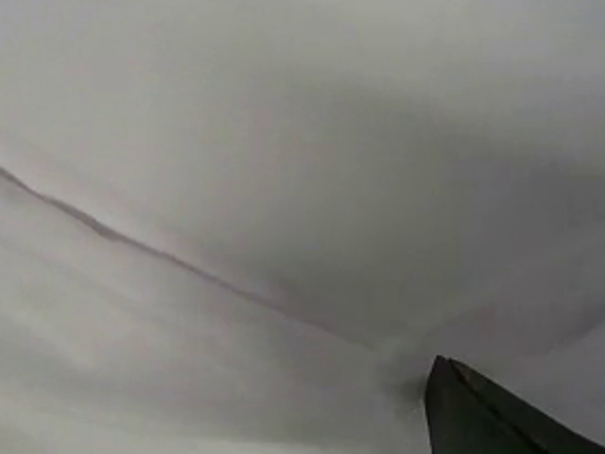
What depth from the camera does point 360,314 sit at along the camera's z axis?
0.645 feet

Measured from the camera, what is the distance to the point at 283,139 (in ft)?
0.611

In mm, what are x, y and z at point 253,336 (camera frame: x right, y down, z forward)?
(-13, 28, 217)

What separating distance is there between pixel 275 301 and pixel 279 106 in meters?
0.050

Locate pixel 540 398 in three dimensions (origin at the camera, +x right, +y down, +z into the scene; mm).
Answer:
(50, 36, 182)

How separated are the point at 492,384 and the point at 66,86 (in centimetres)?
13.3

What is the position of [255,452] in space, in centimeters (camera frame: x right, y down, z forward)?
(-1.3, 6.3, 23.8)

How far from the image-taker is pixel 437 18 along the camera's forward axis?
0.158 metres

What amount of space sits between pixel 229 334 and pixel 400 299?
5.3 centimetres

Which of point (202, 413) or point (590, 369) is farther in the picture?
point (202, 413)

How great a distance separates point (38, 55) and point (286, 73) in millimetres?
71

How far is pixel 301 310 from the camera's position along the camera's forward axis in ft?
0.673

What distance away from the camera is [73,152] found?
0.724ft

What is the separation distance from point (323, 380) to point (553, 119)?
0.089 m

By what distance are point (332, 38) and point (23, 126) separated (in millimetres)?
98

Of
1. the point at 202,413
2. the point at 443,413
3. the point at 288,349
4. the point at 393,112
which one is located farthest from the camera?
the point at 202,413

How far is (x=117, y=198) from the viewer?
220 millimetres

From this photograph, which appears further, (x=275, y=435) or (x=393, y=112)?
(x=275, y=435)

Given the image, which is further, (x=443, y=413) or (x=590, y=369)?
(x=590, y=369)

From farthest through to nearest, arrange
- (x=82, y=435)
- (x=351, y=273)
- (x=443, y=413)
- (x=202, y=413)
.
(x=82, y=435) → (x=202, y=413) → (x=351, y=273) → (x=443, y=413)

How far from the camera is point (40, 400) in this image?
0.284 meters

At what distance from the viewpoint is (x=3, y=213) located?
0.813 feet

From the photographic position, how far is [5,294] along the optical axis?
0.873 feet
